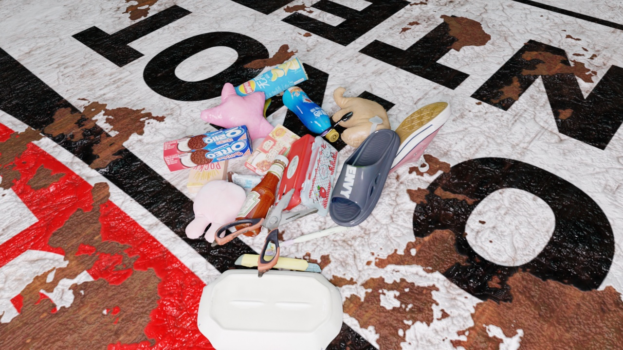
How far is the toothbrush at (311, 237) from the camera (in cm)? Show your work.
Opposite edges: (265, 254), (346, 227)
Real size across the view ≈ 18.1 cm
Apparent size = √((346 − 265)² + (254 − 227)²) = 85 px
Focal length ≈ 450 px
Depth = focal length × real size / apparent size = 450 × 18.1 / 85 = 95.8 cm
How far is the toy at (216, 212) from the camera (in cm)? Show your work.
Opposite edges: (224, 180), (194, 238)
Real size across the view ≈ 14.5 cm
Apparent size = √((224 − 194)² + (238 − 180)²) = 65 px
Depth = focal length × real size / apparent size = 450 × 14.5 / 65 = 100.4 cm
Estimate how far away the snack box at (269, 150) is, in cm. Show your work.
Opposite edges: (290, 130), (253, 171)
Real size across the view ≈ 13.7 cm
Apparent size = √((290 − 253)² + (171 − 130)²) = 55 px
Depth = focal length × real size / apparent size = 450 × 13.7 / 55 = 112.1 cm
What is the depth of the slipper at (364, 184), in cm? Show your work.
Opposite edges: (383, 128), (345, 226)
Real size across the view ≈ 23.3 cm
Apparent size = √((383 − 345)² + (226 − 128)²) = 105 px
Depth = focal length × real size / apparent size = 450 × 23.3 / 105 = 99.9 cm
